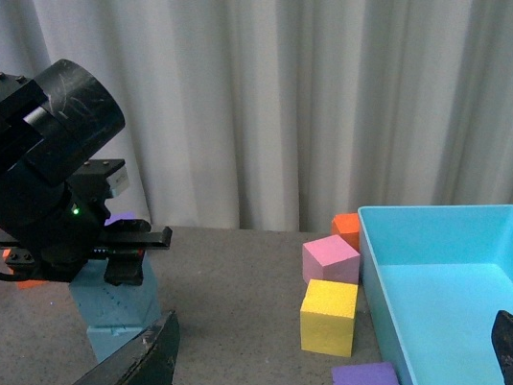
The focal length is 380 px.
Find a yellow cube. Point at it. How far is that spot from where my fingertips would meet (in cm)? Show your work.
Where the fingertips would meet: pixel (326, 321), depth ≈ 10.0 cm
Yellow cube: pixel (329, 302), depth ≈ 42.7 cm
Forward = object depth − fingertip depth = 42.7 − 10.0 = 32.7 cm
Right of the fingertips ≈ 2.8 cm
Down from the fingertips ≈ 5.3 cm
Total distance = √(forward² + right² + down²) = √(32.7² + 2.8² + 5.3²) = 33.2 cm
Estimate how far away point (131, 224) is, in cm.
34.9
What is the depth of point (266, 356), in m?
0.44
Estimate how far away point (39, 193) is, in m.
0.26
